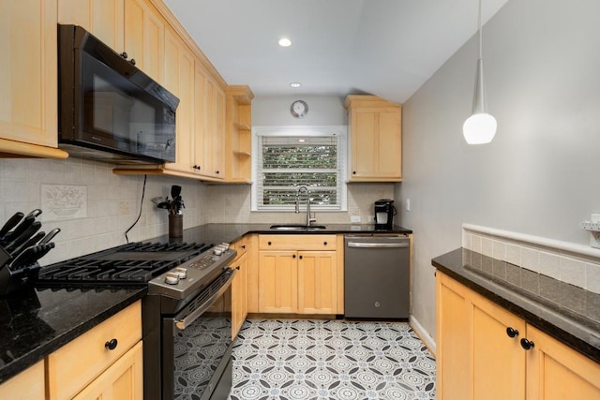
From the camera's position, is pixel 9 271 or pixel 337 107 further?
pixel 337 107

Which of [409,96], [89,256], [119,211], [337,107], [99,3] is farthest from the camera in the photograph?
[337,107]

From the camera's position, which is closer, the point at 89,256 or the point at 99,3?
the point at 99,3

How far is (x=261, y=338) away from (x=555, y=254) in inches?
89.2

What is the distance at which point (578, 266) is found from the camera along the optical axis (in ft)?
3.54

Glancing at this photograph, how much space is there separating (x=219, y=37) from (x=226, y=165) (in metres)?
1.26

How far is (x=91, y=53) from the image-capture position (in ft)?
3.59

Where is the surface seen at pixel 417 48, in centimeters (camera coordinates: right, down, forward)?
(86, -112, 210)

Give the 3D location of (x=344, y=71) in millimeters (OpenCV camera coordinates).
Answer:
(427, -1231, 2740)

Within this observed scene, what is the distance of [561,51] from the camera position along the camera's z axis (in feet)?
3.80

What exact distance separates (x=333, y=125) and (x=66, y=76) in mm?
2824

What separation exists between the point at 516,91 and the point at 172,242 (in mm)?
2272

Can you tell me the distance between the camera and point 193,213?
3.12 meters

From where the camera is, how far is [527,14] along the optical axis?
1.34 m

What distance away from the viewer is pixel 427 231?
8.30 ft

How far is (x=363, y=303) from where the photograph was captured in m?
2.88

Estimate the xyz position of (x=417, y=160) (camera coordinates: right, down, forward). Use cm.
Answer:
(113, -38, 274)

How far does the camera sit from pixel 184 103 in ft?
6.85

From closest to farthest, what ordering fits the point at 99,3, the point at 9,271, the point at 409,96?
the point at 9,271 → the point at 99,3 → the point at 409,96

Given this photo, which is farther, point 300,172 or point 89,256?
point 300,172

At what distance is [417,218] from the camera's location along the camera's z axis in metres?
2.76

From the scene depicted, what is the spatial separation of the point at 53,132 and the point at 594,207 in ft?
6.39

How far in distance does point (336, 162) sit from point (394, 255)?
1.34 m
